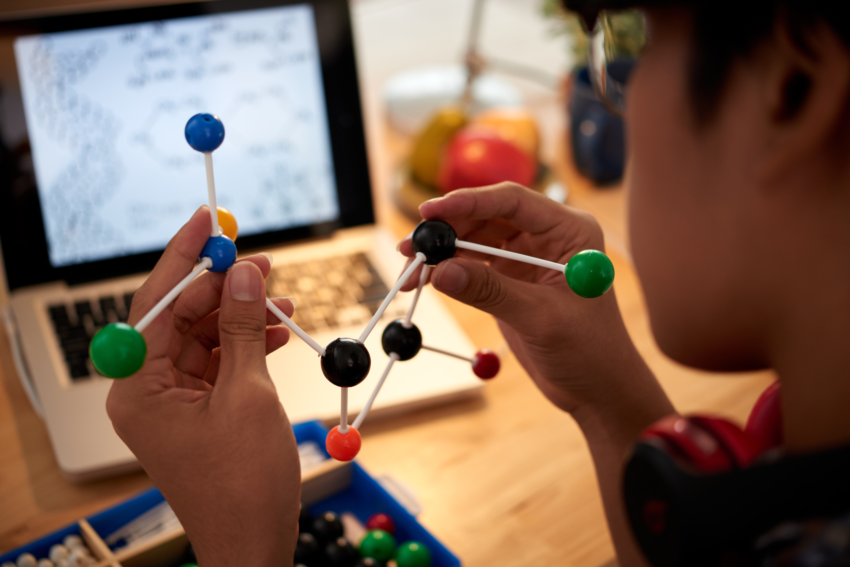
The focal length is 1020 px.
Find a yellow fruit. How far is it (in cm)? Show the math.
Pixel: (434, 144)
Edge pixels: (416, 178), (453, 107)
Size in the image = √((453 - 416)² + (178 - 107)²) = 80 px
True size ≈ 7.4 cm
Depth = focal length · true size / size in the image = 1020 · 7.4 / 80 = 94.3 cm
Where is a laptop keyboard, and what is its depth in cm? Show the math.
Pixel: (300, 280)
Edge pixels: (55, 329), (384, 283)
Size in the image = √((384 - 55)² + (329 - 283)²) = 332 px
True size ≈ 25.0 cm
Depth = focal length · true size / size in the image = 1020 · 25.0 / 332 = 76.8 cm
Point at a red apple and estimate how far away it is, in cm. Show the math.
Pixel: (483, 161)
Edge pixels: (440, 163), (534, 161)
Size in the image = √((534 - 440)² + (163 - 161)²) = 94 px
True size ≈ 8.3 cm
Depth = focal length · true size / size in the image = 1020 · 8.3 / 94 = 90.1 cm
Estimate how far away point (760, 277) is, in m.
0.471
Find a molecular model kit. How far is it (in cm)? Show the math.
Pixel: (340, 352)
Edge pixels: (106, 326), (603, 292)
Size in the image = √((603 - 106)² + (326 - 292)²) = 498 px
True size ≈ 24.7 cm
Depth = focal length · true size / size in the image = 1020 · 24.7 / 498 = 50.6 cm
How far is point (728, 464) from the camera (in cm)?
44.2
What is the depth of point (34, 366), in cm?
69.0
